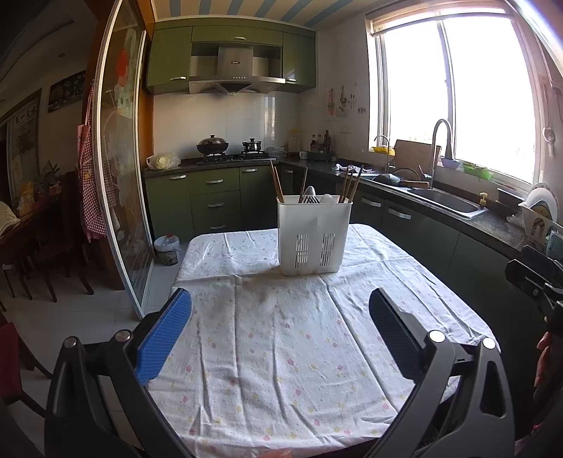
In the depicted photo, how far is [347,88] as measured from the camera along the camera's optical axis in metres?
1.636

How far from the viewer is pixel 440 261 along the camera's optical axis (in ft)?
2.149

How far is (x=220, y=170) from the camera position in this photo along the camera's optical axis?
181.2 cm

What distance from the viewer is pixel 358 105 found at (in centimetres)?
160.0

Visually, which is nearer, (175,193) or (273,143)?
(175,193)

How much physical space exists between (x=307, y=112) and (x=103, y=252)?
246.5cm

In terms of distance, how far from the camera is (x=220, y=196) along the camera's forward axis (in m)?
1.908

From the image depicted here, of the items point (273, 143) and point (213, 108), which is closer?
point (213, 108)

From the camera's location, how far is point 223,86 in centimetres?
175.2

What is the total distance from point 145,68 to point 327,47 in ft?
6.116

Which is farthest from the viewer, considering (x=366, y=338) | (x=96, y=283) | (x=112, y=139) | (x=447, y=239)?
(x=96, y=283)

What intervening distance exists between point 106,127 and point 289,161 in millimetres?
1543

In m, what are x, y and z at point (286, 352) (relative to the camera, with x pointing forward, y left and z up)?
(0.272, -0.010, -0.172)

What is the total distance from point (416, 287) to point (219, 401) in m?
0.426

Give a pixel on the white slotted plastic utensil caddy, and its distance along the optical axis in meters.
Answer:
(314, 235), 0.415 meters

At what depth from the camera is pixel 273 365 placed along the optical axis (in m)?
0.252

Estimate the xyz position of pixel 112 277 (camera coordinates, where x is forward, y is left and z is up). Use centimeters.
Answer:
(127.1, 127.8, -35.6)

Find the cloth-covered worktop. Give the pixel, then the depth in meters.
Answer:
(281, 352), 0.273 meters

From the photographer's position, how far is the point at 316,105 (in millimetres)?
2093
